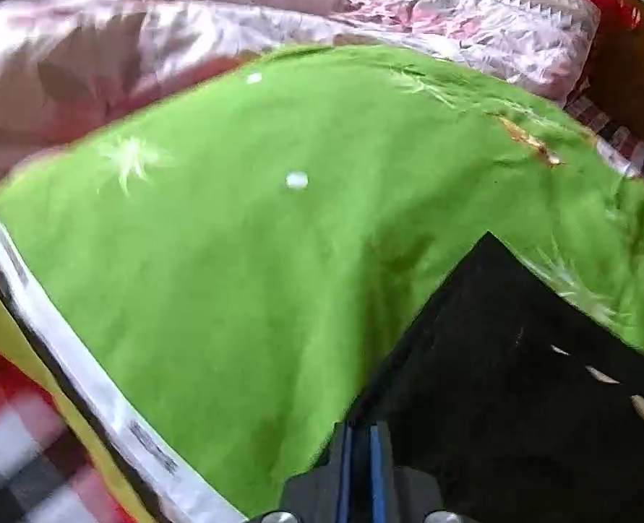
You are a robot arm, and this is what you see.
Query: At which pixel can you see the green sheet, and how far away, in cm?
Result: <257, 251>, 19.1 cm
